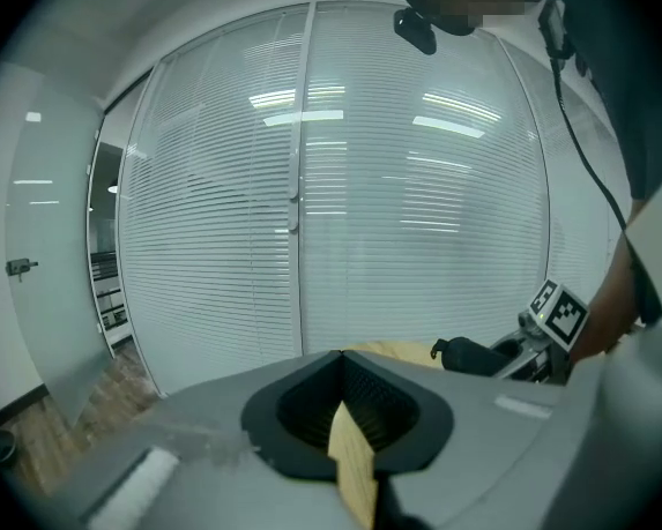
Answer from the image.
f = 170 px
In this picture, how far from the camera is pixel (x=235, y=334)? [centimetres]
around 59.0 centimetres
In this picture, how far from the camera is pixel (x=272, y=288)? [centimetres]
around 54.9 centimetres
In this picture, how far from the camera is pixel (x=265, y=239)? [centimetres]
around 51.9 centimetres
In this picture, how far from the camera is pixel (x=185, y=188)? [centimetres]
around 49.1 centimetres
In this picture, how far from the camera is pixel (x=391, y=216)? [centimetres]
around 49.1 centimetres
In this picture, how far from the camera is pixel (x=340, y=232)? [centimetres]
around 50.8 centimetres
